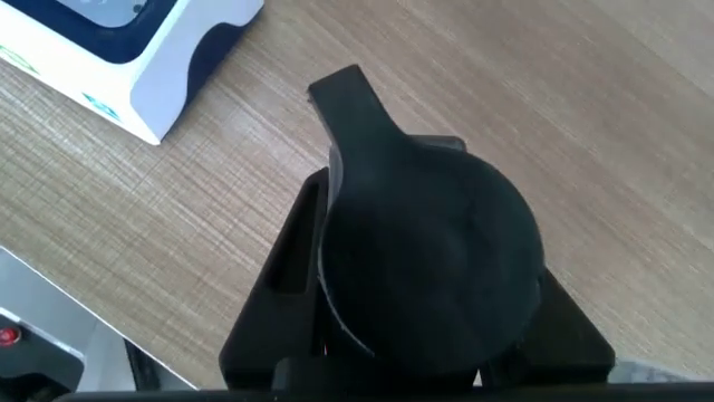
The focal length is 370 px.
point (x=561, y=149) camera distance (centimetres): 22.0
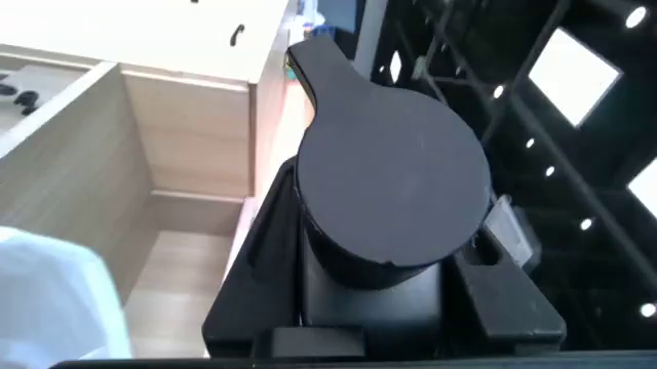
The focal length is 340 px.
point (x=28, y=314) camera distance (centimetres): 43.6
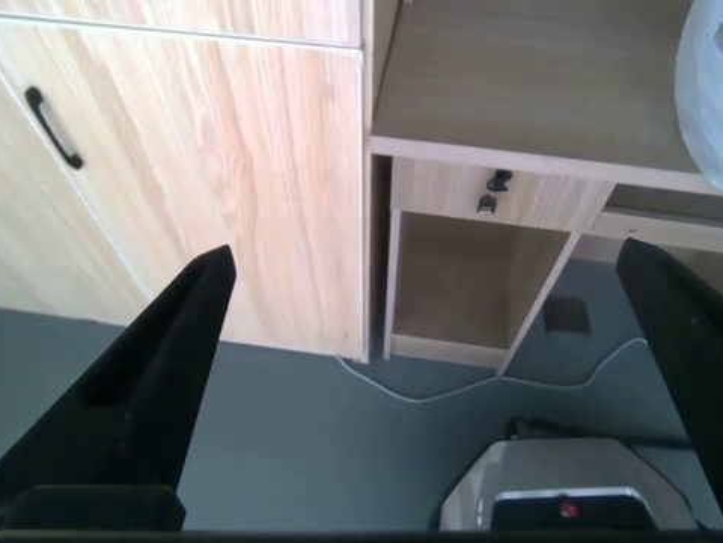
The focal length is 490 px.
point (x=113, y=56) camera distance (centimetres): 57.5
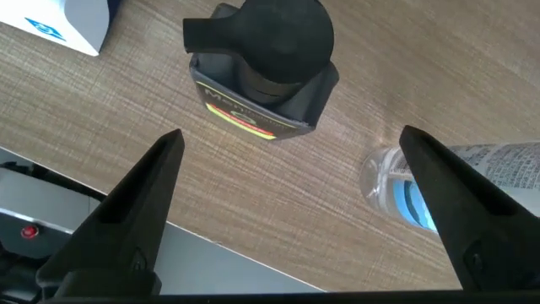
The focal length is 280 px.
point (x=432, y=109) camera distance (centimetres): 21.9
